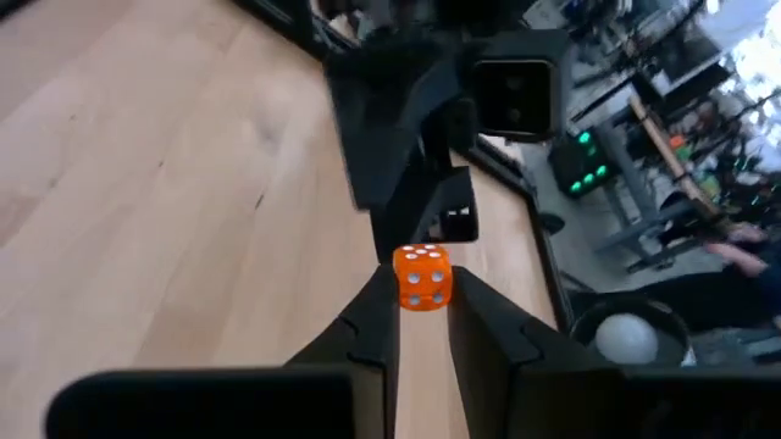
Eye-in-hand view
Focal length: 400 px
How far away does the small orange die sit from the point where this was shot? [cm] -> 9.9 cm
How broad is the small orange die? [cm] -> 1.4 cm
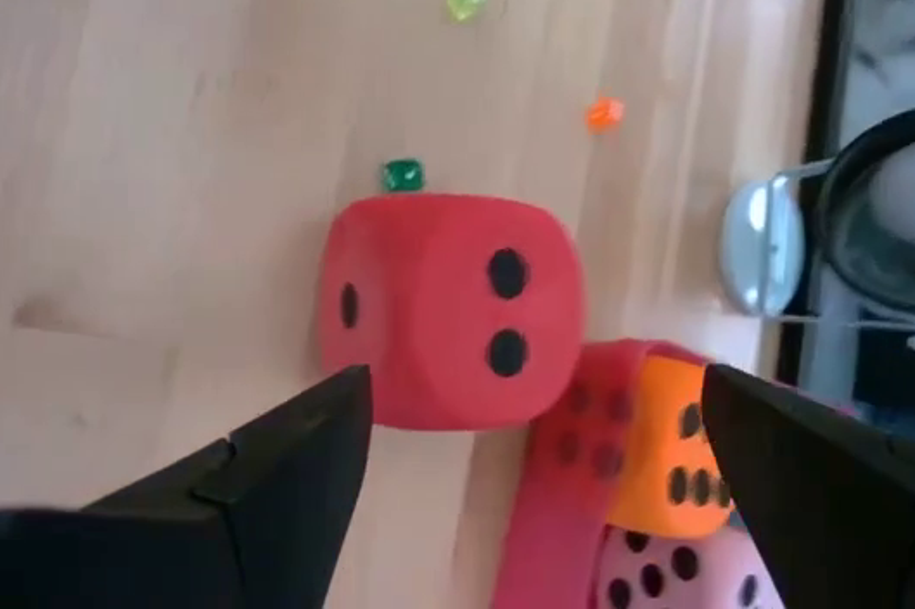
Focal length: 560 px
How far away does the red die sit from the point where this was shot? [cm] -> 17.8 cm
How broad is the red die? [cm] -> 7.7 cm
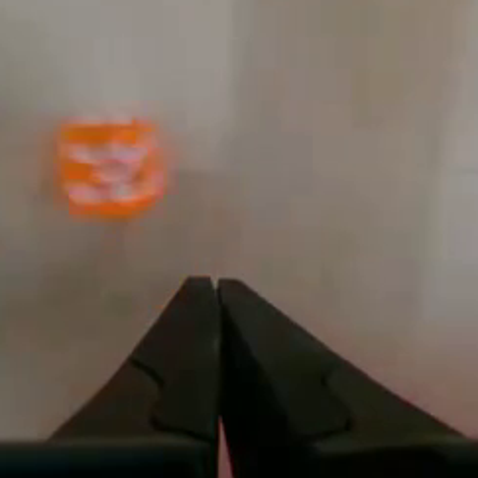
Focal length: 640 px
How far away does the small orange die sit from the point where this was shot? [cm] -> 10.9 cm
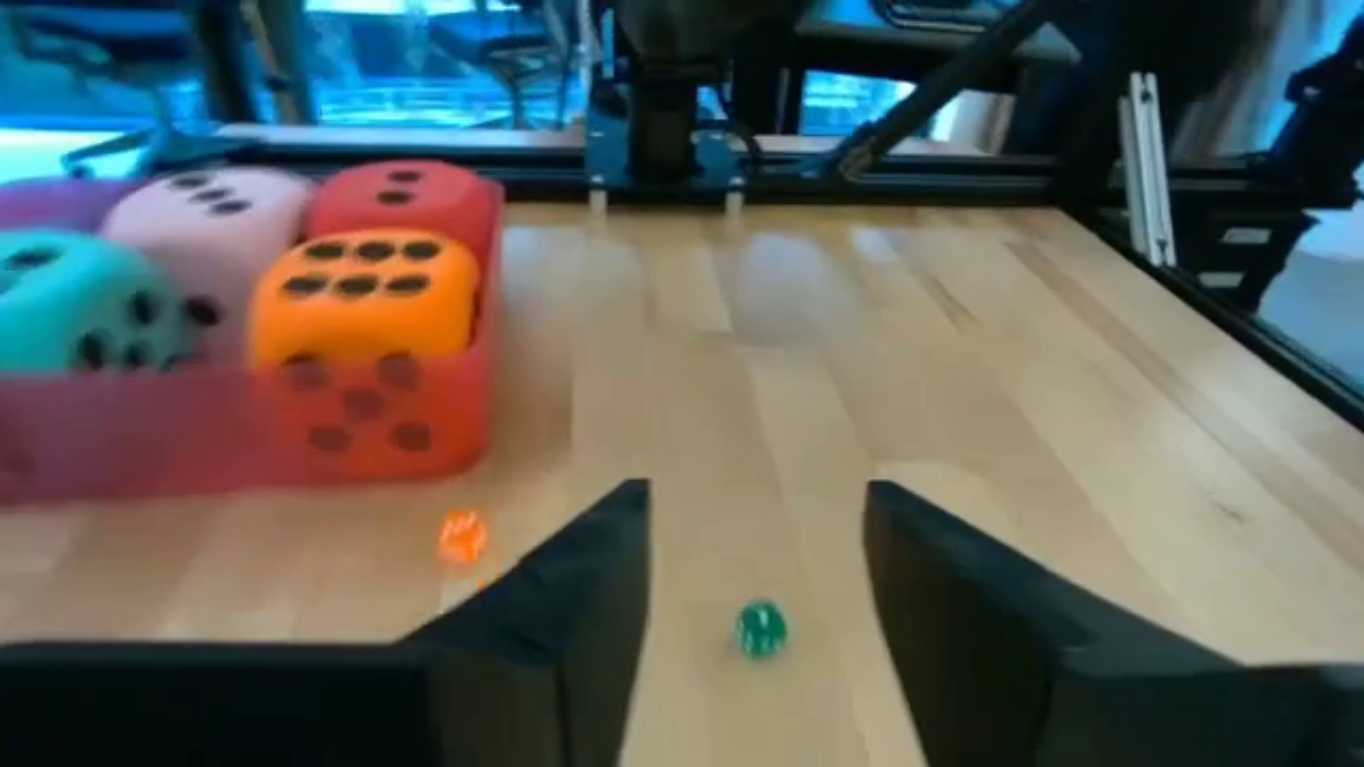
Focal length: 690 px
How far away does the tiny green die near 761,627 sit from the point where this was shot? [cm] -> 24.4 cm
